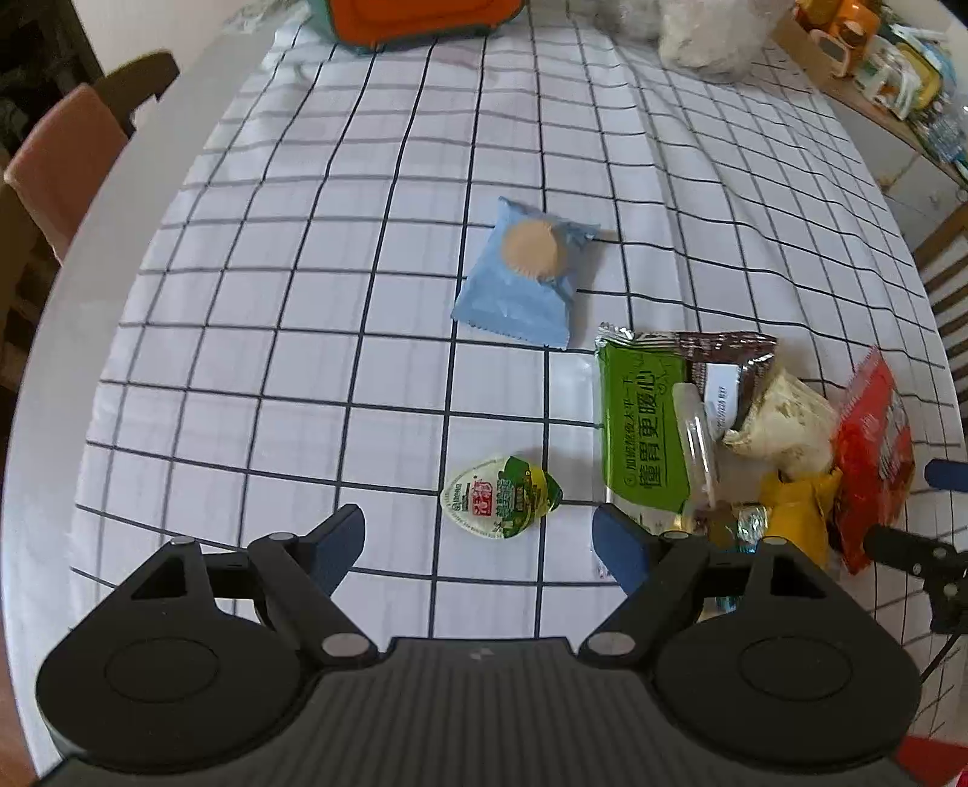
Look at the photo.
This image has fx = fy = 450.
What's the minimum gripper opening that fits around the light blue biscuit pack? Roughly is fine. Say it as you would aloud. five centimetres
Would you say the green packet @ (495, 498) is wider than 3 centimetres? yes
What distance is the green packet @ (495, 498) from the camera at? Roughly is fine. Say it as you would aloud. nineteen centimetres
